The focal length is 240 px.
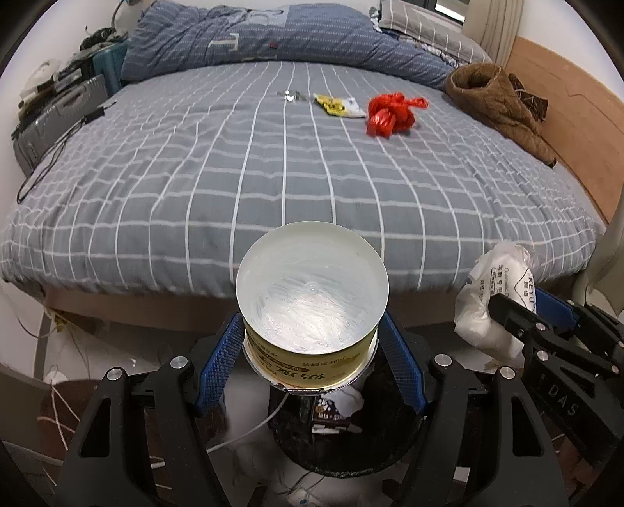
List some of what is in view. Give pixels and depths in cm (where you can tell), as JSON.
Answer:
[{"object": "suitcase", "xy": [55, 117]}, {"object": "small foil scrap", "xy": [291, 96], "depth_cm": 42.0}, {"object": "black trash bin", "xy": [347, 441], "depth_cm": 41.7}, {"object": "brown jacket", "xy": [499, 98]}, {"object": "yellow packet", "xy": [339, 106], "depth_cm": 38.3}, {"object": "grey checked bed", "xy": [296, 176], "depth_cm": 25.4}]

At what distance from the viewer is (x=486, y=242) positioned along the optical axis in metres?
0.244

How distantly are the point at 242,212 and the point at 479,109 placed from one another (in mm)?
842

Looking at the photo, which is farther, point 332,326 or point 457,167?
point 457,167

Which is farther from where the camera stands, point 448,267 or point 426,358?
point 448,267

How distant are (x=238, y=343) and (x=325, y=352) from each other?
0.044 metres

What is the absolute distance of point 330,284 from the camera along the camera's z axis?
0.309 ft

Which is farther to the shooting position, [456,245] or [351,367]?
[456,245]

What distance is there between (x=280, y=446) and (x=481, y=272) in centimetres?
38.2

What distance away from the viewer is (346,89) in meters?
0.519

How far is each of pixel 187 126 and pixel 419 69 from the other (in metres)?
0.953

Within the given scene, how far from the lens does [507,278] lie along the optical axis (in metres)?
0.120

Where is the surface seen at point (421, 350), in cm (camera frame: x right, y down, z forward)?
(4.3, 3.6, 8.0)

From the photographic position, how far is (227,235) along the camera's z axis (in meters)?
0.213

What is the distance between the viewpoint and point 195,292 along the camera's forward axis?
227 mm

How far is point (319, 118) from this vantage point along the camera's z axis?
14.15 inches

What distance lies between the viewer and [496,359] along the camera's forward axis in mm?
118

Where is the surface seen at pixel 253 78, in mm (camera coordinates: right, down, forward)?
(-164, -521, 546)
